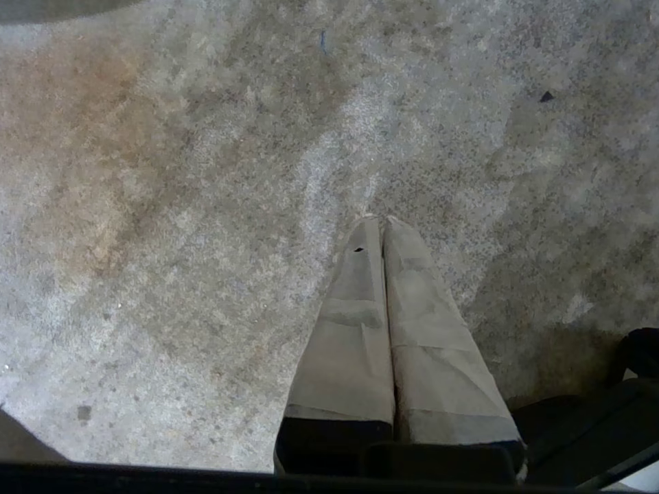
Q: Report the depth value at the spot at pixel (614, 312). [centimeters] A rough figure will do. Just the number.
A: 51
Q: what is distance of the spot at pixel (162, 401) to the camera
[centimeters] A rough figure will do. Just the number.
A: 56
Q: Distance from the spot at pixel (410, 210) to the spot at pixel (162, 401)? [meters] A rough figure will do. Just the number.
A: 0.39
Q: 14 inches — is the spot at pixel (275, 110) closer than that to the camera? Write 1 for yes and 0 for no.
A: 0
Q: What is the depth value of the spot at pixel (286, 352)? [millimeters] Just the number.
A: 543
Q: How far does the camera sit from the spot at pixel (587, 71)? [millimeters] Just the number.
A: 472
